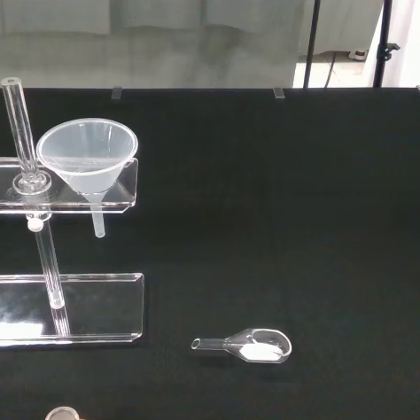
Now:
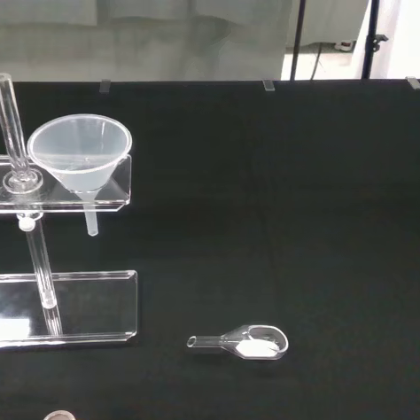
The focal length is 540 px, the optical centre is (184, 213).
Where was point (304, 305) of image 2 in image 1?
[308, 309]
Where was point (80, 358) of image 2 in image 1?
[85, 357]
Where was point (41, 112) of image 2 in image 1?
[53, 116]
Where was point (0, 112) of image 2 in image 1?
[10, 116]
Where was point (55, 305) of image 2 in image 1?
[63, 305]
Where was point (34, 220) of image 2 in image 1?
[42, 220]
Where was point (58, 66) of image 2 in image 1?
[72, 74]
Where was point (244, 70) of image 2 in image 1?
[255, 78]
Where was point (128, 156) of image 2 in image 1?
[134, 159]
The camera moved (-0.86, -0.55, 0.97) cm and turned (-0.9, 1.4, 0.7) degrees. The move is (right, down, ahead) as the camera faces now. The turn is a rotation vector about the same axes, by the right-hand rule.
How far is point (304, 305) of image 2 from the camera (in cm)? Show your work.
In image 1: (308, 309)
Lens distortion: small
Corrected for the turn = (308, 309) rotated by (0.9, -1.4, -0.7) degrees = (295, 298)
Parallax in x = 295 - 304 = -9 px, too small to triangulate
Estimated depth ≈ 63.3 cm
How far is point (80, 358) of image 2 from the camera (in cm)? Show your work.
In image 1: (85, 357)
Lens distortion: small
Corrected for the turn = (85, 357) rotated by (0.9, -1.4, -0.7) degrees = (73, 350)
Parallax in y = 350 - 358 = -8 px, too small to triangulate
Estimated depth ≈ 57.0 cm
